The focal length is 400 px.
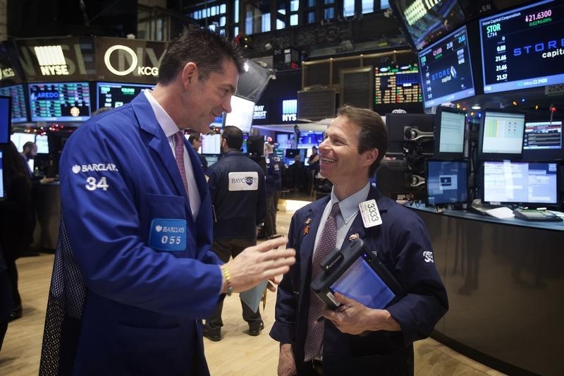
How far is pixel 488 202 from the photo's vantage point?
356cm

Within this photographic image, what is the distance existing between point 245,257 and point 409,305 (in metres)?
0.68

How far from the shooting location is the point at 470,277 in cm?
328

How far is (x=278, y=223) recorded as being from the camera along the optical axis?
9.96 m

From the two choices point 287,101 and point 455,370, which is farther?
point 287,101

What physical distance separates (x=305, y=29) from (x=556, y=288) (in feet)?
56.1

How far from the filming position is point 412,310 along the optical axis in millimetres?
1363

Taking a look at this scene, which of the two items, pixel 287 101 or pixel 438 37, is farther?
pixel 287 101

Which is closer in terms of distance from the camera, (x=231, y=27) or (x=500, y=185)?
(x=500, y=185)

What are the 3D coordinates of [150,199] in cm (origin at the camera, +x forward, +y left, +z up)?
(104, 34, -3)

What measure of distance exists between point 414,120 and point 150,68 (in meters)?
4.14

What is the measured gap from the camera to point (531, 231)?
9.42 ft

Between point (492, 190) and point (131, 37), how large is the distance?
573 cm

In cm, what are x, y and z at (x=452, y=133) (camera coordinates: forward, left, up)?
(364, -155, 49)

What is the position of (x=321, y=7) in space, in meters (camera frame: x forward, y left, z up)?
(17.94, -1.74, 8.04)

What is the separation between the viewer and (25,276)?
17.5 ft

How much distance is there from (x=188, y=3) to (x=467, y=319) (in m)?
22.2

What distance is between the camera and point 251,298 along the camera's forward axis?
1.47 metres

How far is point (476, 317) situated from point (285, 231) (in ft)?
20.0

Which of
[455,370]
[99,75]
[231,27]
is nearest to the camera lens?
[455,370]

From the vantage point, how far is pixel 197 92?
124 centimetres

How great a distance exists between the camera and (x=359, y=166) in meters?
1.65

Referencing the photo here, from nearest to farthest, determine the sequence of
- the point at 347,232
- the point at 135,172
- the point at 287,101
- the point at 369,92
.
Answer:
the point at 135,172 → the point at 347,232 → the point at 369,92 → the point at 287,101
